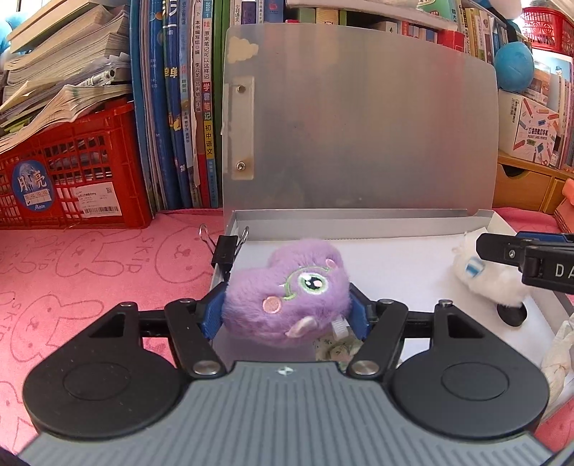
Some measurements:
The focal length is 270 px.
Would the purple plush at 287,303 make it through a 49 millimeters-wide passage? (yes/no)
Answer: No.
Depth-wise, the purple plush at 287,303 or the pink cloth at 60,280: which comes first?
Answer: That would be the purple plush.
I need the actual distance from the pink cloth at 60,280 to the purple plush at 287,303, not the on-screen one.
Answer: 23.7 centimeters
